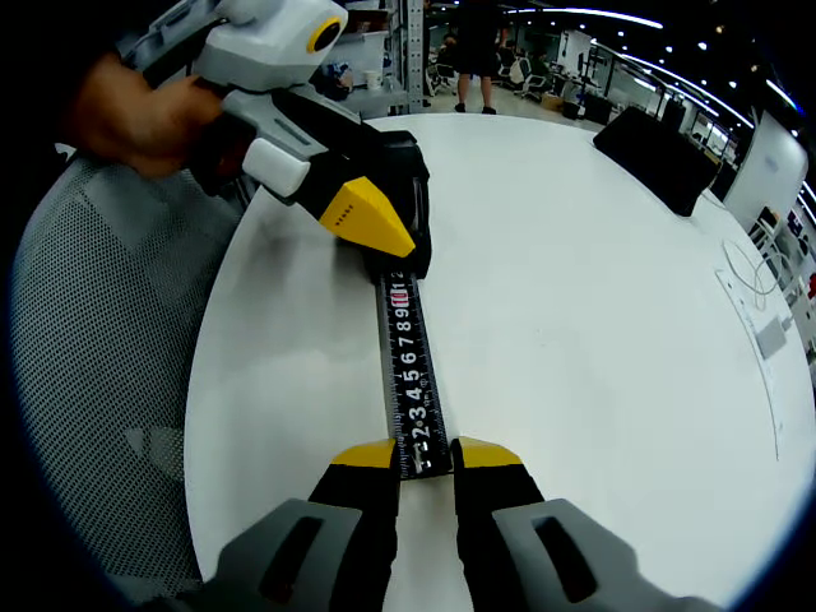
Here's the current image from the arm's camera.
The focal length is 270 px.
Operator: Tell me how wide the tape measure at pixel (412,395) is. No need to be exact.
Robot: About 2cm.
